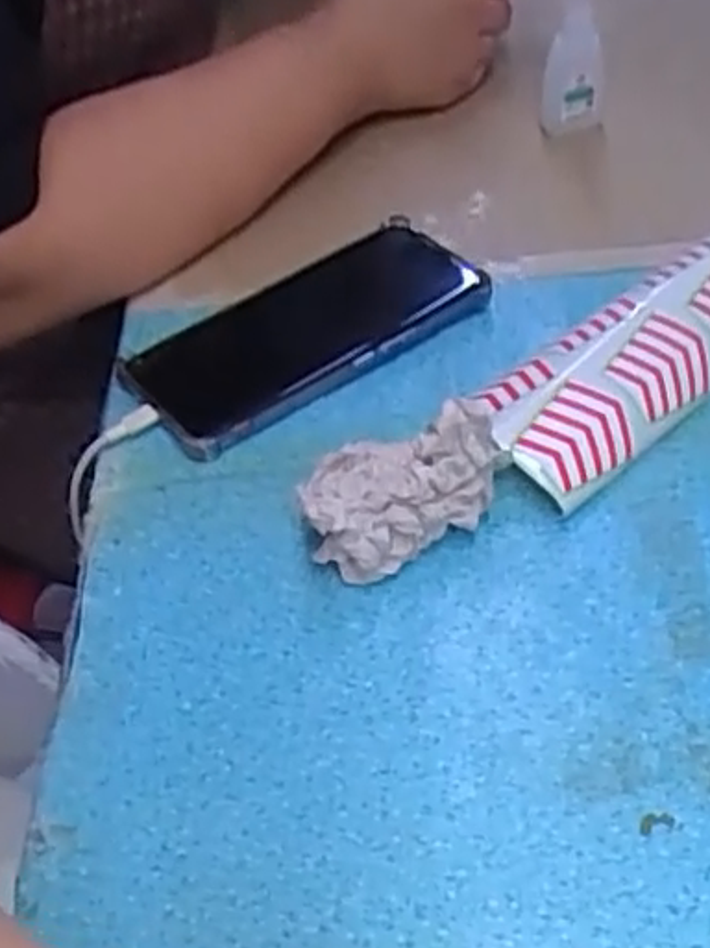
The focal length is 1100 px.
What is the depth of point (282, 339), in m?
0.513
